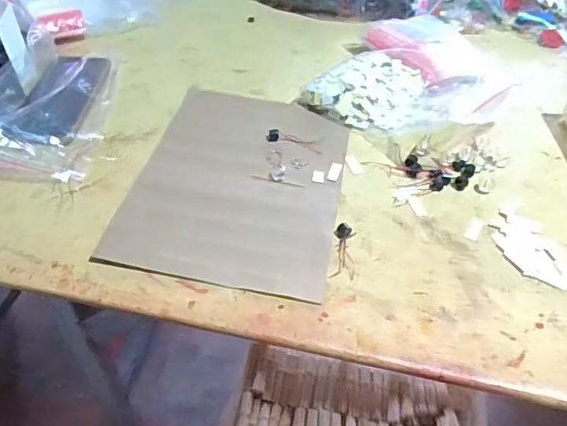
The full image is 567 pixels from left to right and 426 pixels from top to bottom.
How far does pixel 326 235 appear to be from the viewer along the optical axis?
48.9 cm

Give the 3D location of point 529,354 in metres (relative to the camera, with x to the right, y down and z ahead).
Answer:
(0.198, 0.114, 0.414)

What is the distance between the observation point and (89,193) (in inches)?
20.20

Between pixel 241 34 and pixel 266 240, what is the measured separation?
386mm

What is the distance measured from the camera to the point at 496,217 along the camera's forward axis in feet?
1.696

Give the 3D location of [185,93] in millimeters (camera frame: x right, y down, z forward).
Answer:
(-120, -147, 633)

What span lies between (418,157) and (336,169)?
0.095 m

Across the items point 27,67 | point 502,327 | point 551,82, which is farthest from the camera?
point 551,82

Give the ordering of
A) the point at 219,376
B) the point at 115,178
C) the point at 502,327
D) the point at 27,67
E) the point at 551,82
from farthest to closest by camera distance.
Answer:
the point at 219,376 → the point at 551,82 → the point at 27,67 → the point at 115,178 → the point at 502,327

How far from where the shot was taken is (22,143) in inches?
20.56

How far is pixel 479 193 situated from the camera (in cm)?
54.2

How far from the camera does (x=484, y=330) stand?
42.8cm

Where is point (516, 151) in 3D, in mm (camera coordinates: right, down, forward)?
(265, -70, 585)

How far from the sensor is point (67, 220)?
1.591ft

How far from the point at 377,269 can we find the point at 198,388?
2.615 ft

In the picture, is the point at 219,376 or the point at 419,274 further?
the point at 219,376

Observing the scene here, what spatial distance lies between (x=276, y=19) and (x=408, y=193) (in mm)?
393

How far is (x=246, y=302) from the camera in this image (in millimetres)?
435

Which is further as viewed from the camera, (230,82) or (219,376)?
(219,376)

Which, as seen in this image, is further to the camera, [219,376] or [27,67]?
[219,376]

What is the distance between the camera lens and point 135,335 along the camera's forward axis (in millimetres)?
983

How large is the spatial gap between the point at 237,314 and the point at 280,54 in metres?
0.421

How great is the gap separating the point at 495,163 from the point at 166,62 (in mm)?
427
